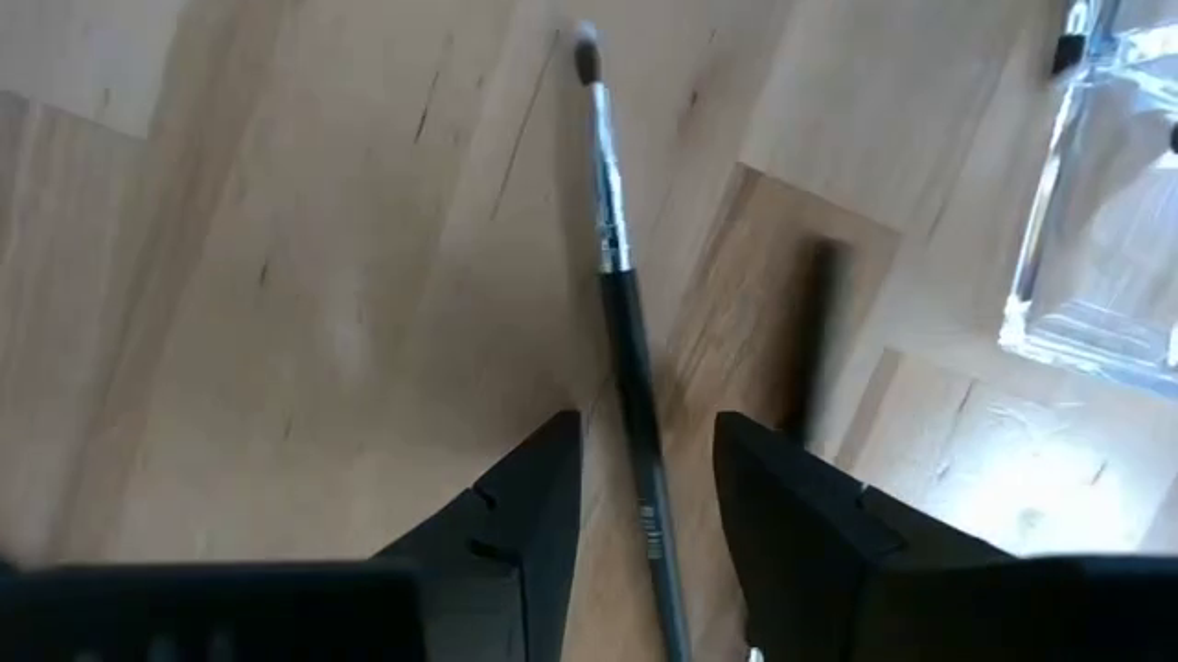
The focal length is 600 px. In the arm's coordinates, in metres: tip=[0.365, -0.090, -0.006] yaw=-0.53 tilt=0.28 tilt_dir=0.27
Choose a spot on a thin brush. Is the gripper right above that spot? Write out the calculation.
Thin brush: pixel (617, 313)
Spot straight below the gripper: (656, 433)
Error right in the picture ≈ -0.007 m
Error up in the picture ≈ 0.022 m
Picture right, in the arm's axes = (cos(yaw), sin(yaw)) = (cos(-0.53), sin(-0.53)) = (0.863, -0.506)
Picture up, in the arm's axes = (-sin(yaw), cos(yaw)) = (0.506, 0.863)
Move = error right × picture right + error up × picture up = -0.007 × (0.863, -0.506) + 0.022 × (0.506, 0.863) = (0.005, 0.023) m
Target = tip + move = (0.365, -0.090) + (0.005, 0.023) = (0.370, -0.067) m
Length of the move = √(0.005² + 0.023²) = 0.024 m
Lined up (within 0.02 m)? 0.024 ≥ 0.02, so no
